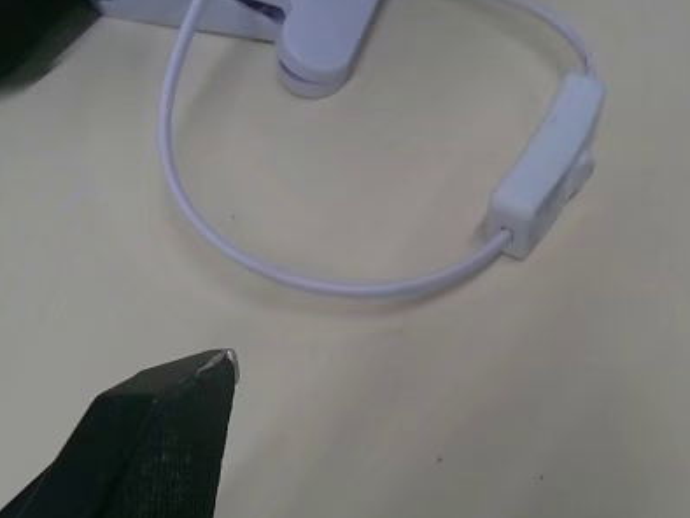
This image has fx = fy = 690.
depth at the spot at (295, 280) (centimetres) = 20
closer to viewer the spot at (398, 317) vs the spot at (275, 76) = spot at (398, 317)
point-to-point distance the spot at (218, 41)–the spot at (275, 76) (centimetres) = 3
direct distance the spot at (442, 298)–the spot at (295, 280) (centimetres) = 4
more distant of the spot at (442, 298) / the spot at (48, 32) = spot at (48, 32)
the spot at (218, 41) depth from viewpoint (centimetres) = 26
